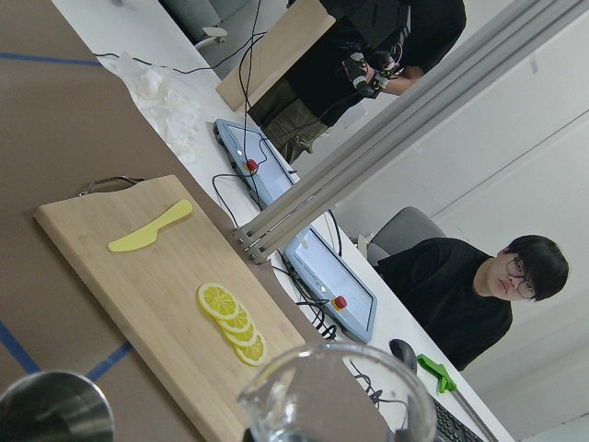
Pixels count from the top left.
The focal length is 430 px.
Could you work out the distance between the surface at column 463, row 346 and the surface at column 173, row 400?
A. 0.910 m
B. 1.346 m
B. 1.346 m
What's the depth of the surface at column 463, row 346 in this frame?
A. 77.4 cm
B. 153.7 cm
B. 153.7 cm
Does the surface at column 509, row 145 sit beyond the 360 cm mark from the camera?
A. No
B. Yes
A. No
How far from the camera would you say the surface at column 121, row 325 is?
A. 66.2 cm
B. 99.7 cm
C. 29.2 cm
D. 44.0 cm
D. 44.0 cm
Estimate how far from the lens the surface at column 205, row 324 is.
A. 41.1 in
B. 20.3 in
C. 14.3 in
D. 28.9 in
B. 20.3 in
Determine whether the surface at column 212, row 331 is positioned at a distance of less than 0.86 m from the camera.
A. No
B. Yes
B. Yes
